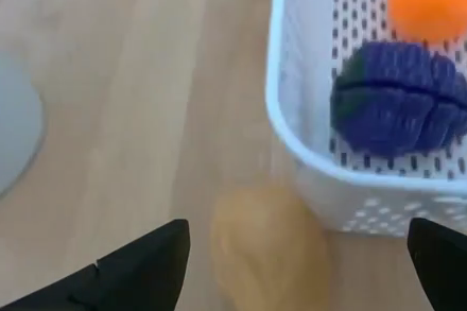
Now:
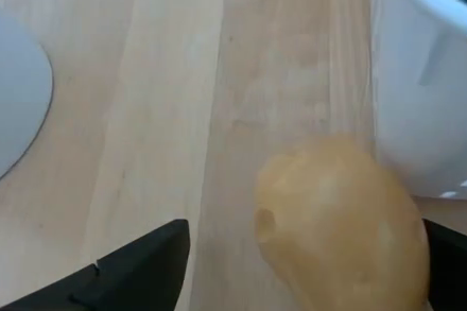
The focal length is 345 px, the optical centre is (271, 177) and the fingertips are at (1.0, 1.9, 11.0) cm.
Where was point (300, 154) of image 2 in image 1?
[245, 197]
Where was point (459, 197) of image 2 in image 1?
[355, 232]
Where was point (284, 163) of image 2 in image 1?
[233, 202]
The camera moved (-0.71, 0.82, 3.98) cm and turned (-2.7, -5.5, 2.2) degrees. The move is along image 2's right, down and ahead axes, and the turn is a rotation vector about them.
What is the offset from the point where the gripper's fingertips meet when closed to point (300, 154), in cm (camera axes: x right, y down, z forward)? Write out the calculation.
Same point in image 1: (245, 197)
Lens distortion: small
Corrected for the turn = (245, 197) rotated by (2.7, 5.5, -2.2) degrees = (279, 181)
Shift in y = 181 - 154 = 27 px
Pixels from centre = 181 - 177 = 4 px
Depth = (focal length × move down - pixels from centre × move ahead) / shift = (345 × 0.82 - 4 × 3.98) / 27 = (282.9 - 15.92) / 27 = 266.98 / 27 = 9.9 cm
Right of the camera = (x - centre x) × depth / focal length = (300 - 271) × 9.9 / 345 = 0.8 cm
Down from the camera = (y - centre y) × depth / focal length = (154 - 177) × 9.9 / 345 = -0.7 cm
Offset = (right, down, depth) - fingertips = (0.8, -0.7, 9.9) - (1.0, 1.9, 11.0) = (-0.2, -2.6, -1.1) cm
Would the fingertips close on that exact spot? no
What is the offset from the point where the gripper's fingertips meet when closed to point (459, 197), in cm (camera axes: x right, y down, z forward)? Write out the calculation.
Same point in image 1: (355, 232)
Lens distortion: small
Corrected for the turn = (355, 232) rotated by (2.7, 5.5, -2.2) degrees = (392, 213)
Shift in x = 392 - 459 = -67 px
Pixels from centre = 392 - 271 = 121 px
Depth = (focal length × move right - pixels from centre × move ahead) / shift = (345 × (-0.71) - 121 × 3.98) / (-67) = (-244.95 - 481.58) / (-67) = -726.53 / (-67) = 10.8 cm
Right of the camera = (x - centre x) × depth / focal length = (459 - 271) × 10.8 / 345 = 5.9 cm
Down from the camera = (y - centre y) × depth / focal length = (197 - 177) × 10.8 / 345 = 0.6 cm
Offset = (right, down, depth) - fingertips = (5.9, 0.6, 10.8) - (1.0, 1.9, 11.0) = (4.9, -1.3, -0.2) cm
Would the fingertips close on that exact spot? maybe
